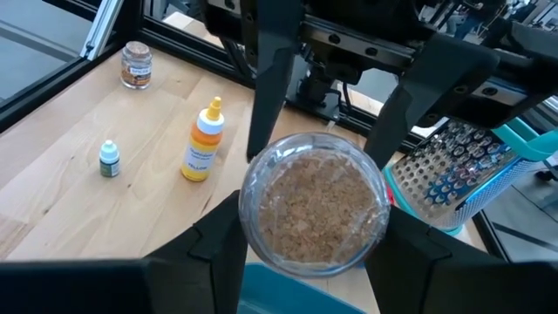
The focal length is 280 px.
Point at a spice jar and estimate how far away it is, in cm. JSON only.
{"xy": [134, 77], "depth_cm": 41.7}
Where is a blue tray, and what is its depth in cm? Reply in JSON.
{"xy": [274, 295], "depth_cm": 27.1}
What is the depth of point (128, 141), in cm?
36.1
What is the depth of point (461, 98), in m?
0.133
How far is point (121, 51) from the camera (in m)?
0.491
